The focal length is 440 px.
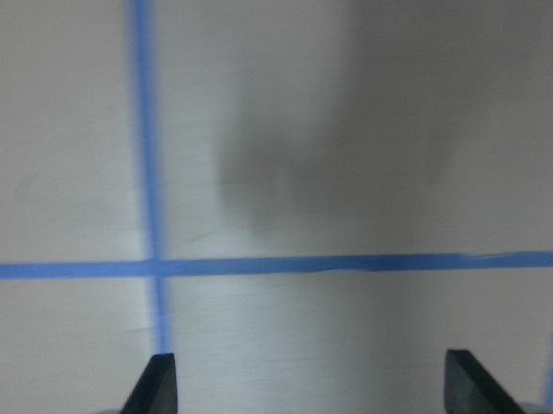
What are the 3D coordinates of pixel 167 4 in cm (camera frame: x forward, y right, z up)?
(20.5, -5.1, 9.5)

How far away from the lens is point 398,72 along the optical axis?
21.4 centimetres

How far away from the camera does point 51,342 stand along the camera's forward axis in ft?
0.865

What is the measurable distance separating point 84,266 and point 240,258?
88 mm

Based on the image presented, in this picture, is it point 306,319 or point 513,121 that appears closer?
point 513,121

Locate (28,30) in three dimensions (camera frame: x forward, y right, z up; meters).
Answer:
(0.209, -0.119, 0.084)

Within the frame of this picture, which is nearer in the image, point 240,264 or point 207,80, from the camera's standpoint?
point 207,80

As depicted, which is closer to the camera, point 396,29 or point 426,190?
point 396,29

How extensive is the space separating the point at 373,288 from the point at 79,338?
176mm

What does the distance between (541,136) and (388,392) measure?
0.171m

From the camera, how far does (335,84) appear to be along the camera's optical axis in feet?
0.708

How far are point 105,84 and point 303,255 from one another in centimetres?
13.6

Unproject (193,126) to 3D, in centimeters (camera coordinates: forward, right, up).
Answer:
(22.3, -4.2, 4.1)

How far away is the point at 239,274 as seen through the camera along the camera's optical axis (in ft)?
0.816

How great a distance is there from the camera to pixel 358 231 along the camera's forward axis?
0.240m

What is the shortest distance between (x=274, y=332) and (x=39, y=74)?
187 mm

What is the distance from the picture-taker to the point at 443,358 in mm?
264

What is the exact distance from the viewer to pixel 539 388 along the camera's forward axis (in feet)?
0.890

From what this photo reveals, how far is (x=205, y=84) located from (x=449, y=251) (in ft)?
0.516

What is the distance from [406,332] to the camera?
25.9 centimetres

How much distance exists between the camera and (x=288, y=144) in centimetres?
22.5
